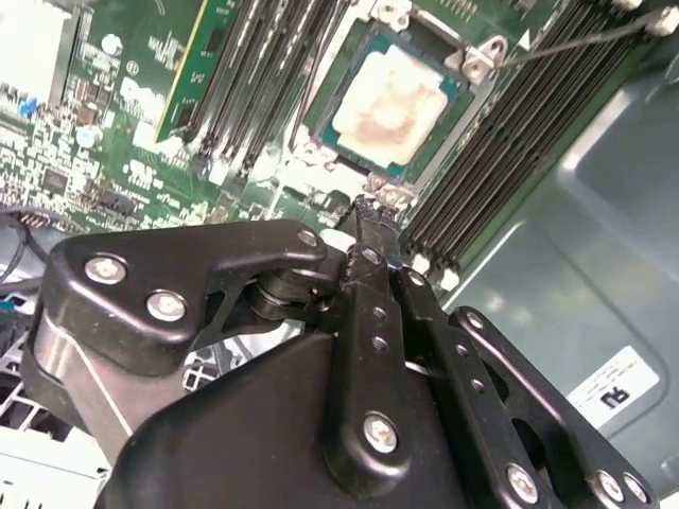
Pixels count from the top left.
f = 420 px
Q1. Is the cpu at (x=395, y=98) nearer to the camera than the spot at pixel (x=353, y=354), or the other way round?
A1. spot at pixel (x=353, y=354)

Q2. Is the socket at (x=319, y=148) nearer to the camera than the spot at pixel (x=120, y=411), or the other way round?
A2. spot at pixel (x=120, y=411)

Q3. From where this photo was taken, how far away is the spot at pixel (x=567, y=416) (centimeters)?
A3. 9.5

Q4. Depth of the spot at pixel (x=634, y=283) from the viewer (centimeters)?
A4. 15.3

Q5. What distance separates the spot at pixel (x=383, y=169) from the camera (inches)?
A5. 8.3

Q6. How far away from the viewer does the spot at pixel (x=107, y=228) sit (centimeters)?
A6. 23.0

